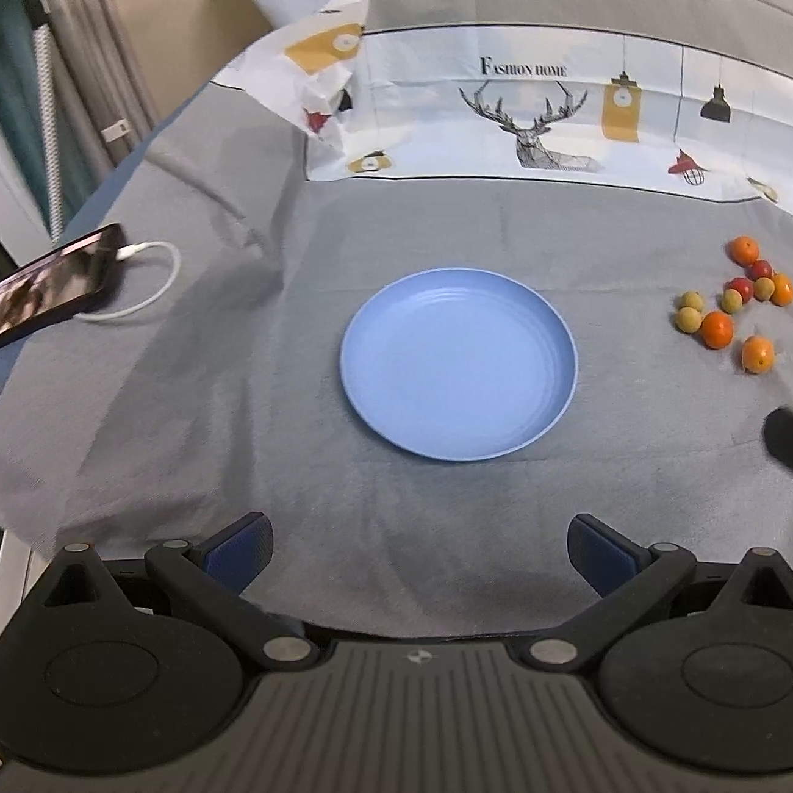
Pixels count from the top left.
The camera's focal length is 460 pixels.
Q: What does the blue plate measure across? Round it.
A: approximately 20 cm
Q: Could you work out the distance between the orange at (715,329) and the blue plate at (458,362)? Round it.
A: approximately 26 cm
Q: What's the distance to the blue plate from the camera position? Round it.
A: approximately 39 cm
